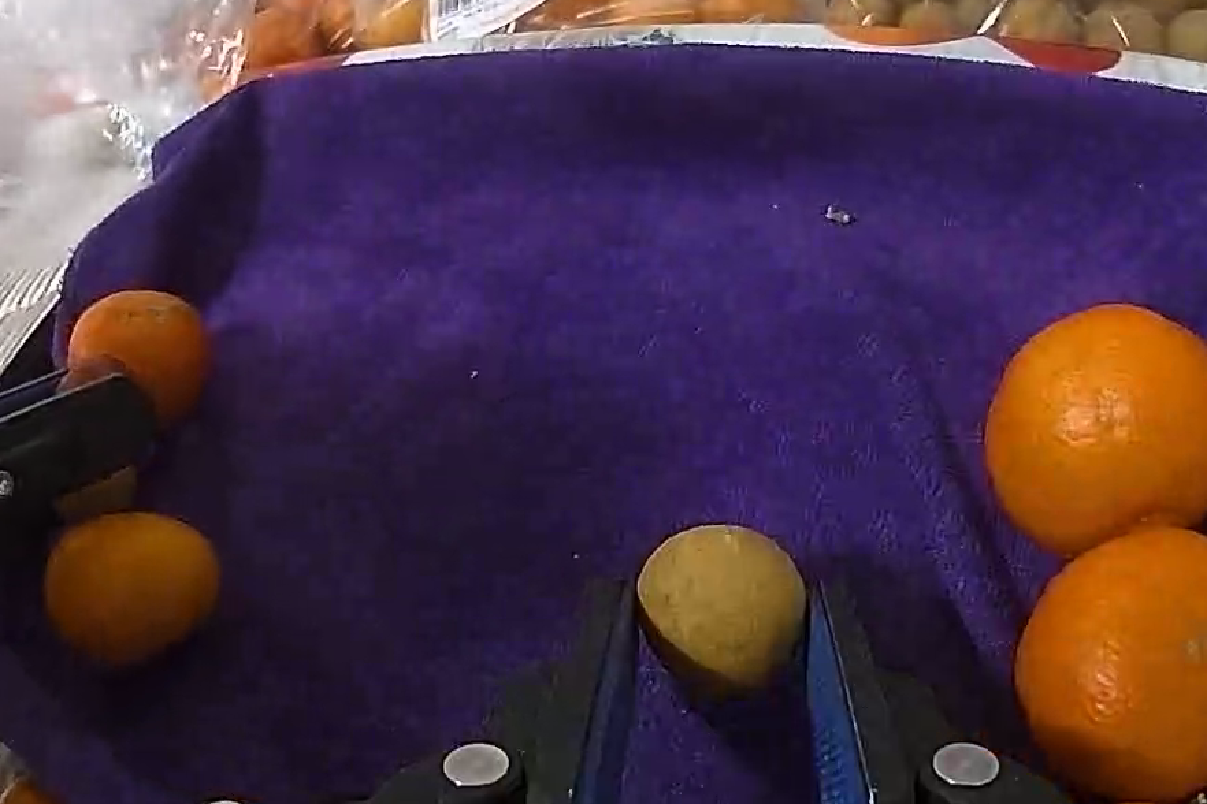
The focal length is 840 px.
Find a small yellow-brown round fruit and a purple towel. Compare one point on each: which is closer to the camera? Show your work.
Small yellow-brown round fruit: pixel (721, 598), depth ~ 10.9 cm
Purple towel: pixel (533, 315), depth ~ 19.2 cm
Compare the depths: 10.9 < 19.2
Answer: small yellow-brown round fruit
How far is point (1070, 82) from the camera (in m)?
0.171
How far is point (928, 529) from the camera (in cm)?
14.0
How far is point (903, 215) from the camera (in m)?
0.190
